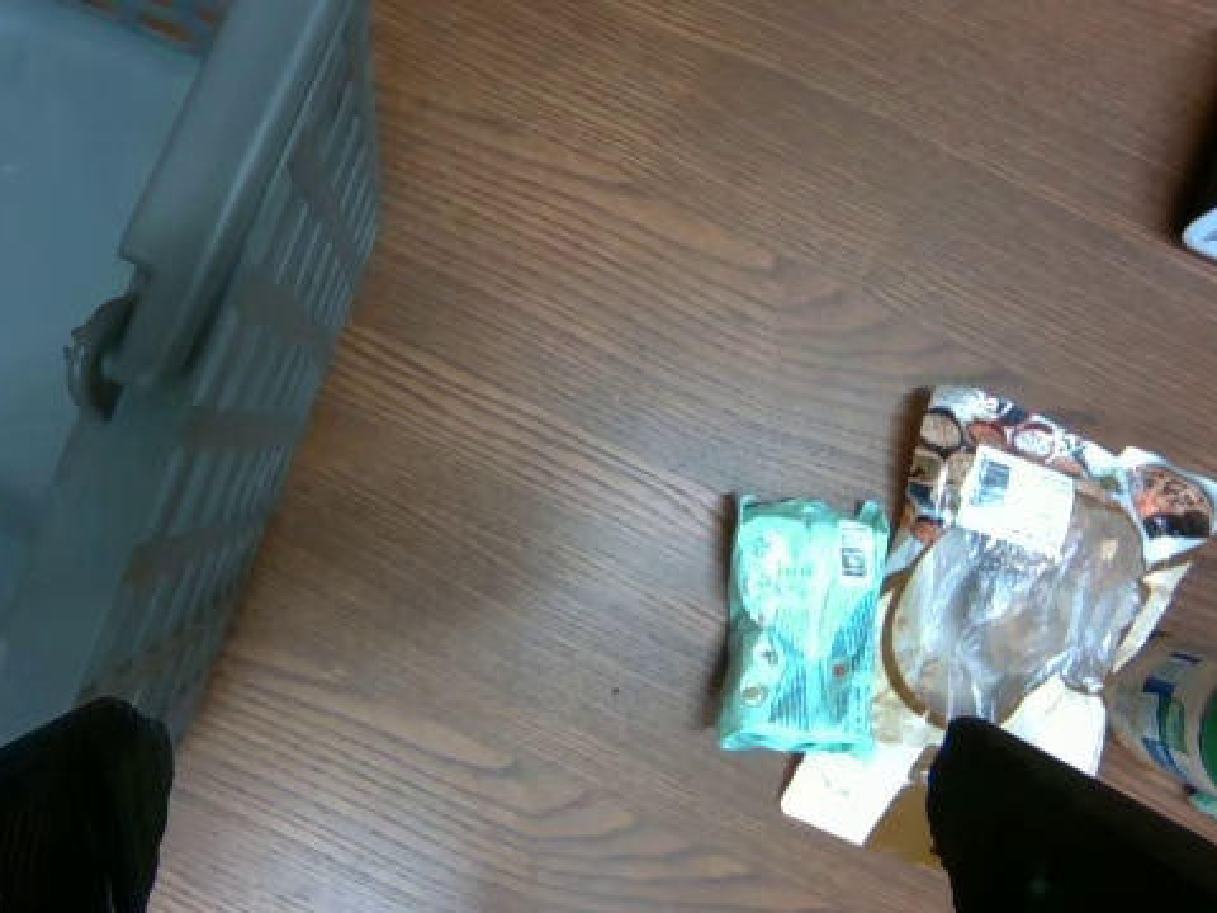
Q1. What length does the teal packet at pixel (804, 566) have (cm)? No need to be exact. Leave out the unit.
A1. 12

